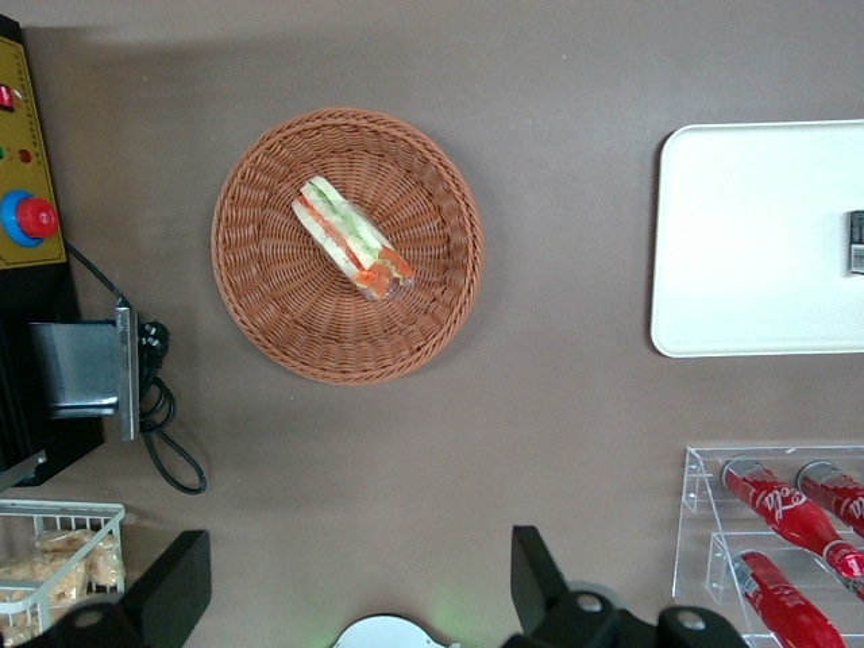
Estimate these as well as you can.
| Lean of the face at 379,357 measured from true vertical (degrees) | 46 deg |
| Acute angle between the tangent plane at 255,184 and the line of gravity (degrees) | 36 deg |
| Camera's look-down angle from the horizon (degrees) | 79 deg |
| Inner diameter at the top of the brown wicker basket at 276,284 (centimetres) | 27 cm |
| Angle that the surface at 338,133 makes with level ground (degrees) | 49 deg |
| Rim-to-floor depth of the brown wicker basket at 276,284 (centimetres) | 4 cm |
